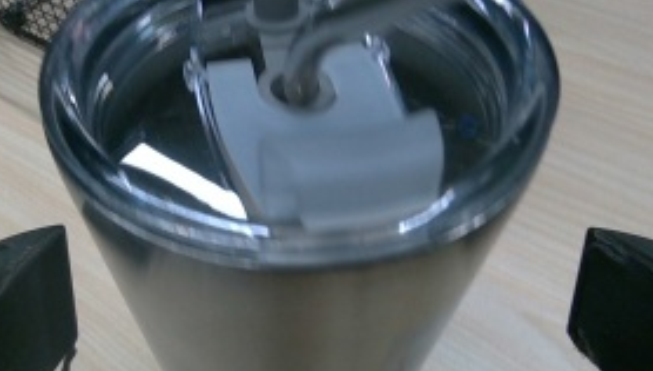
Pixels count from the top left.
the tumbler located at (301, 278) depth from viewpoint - 3.3 inches
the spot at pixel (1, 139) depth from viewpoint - 11.5 inches
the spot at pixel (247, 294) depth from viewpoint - 3.4 inches
